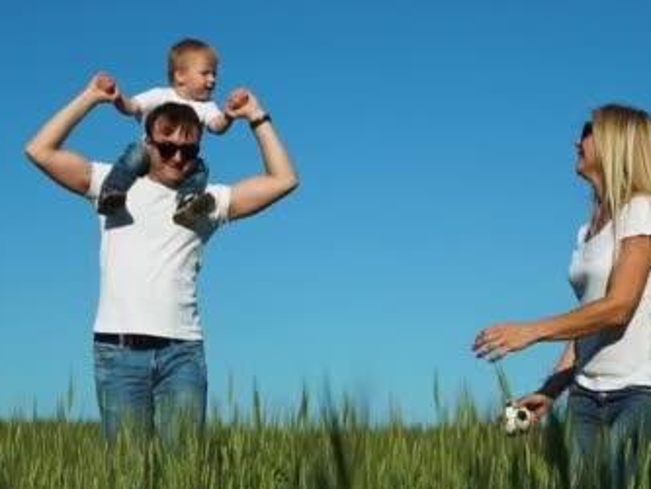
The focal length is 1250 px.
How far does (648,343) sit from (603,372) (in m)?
0.20

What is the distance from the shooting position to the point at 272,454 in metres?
4.56

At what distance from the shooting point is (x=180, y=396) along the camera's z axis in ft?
16.4

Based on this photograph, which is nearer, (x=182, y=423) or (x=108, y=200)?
(x=182, y=423)

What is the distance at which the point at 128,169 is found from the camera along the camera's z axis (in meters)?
5.33

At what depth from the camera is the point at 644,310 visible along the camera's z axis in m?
4.58

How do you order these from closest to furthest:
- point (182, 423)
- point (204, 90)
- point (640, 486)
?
point (640, 486), point (182, 423), point (204, 90)

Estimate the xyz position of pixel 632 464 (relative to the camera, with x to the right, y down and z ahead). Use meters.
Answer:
(1.00, 0.72, 4.16)

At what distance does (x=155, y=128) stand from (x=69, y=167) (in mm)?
428

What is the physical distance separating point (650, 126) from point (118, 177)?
2.18 metres

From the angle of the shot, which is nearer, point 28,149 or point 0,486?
point 0,486

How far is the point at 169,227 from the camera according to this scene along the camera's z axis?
5377 mm

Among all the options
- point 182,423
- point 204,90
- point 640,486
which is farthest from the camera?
point 204,90

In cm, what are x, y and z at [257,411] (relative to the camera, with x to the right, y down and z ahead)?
(-22, 53, 401)

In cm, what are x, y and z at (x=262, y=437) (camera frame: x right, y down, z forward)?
(-21, 66, 429)

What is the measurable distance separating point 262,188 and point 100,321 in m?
0.99

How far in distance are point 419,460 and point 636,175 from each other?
1404 millimetres

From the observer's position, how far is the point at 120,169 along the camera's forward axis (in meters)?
5.33

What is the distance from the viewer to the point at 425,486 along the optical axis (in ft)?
12.6

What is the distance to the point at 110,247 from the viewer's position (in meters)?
5.39

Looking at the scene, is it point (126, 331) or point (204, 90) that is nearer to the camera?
point (126, 331)

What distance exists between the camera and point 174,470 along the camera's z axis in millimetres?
3705

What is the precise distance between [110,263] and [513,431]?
2.18 meters
